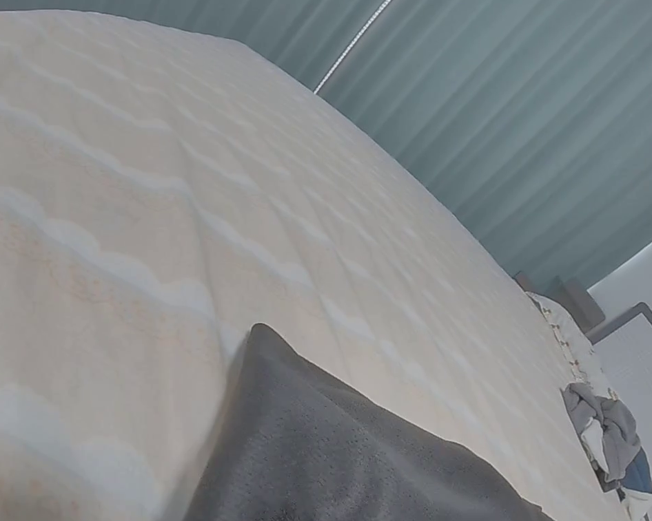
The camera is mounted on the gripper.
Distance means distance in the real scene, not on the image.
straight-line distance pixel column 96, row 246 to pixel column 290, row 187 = 215 mm
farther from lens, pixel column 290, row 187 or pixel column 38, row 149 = Pixel column 290, row 187
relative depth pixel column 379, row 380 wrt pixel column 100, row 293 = 90 mm
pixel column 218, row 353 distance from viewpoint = 135 mm
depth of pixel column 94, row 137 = 190 mm
